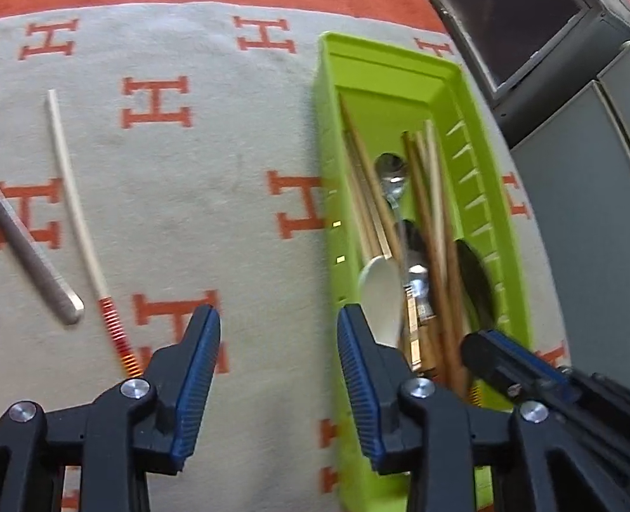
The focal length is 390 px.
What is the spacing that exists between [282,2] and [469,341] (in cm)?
30.6

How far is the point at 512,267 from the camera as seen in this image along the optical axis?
0.222 meters

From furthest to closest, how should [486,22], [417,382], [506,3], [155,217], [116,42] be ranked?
[486,22] > [506,3] > [116,42] > [155,217] > [417,382]

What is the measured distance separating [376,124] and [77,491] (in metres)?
0.306

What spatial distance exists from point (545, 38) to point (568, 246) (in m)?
0.384

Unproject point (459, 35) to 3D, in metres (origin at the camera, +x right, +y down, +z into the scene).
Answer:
(0.338, -0.482, 0.738)

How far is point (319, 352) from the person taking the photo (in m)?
0.215

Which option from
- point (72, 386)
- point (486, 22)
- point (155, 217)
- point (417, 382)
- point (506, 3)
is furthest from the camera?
point (486, 22)

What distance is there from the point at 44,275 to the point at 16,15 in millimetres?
235

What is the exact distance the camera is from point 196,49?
248 millimetres

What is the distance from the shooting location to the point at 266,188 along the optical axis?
0.234m

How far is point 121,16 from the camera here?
0.780ft

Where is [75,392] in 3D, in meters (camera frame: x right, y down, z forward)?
(-0.121, 0.075, 0.167)

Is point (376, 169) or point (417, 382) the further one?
point (376, 169)

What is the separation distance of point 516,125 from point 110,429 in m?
0.875

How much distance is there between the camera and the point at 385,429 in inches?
3.06

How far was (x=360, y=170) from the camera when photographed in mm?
248

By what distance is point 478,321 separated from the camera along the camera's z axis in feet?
0.762

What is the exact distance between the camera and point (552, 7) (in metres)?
0.513

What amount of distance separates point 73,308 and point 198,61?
0.189m

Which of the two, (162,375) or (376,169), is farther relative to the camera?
(376,169)

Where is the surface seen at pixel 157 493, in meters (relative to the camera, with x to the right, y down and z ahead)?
(-0.077, 0.128, 0.165)
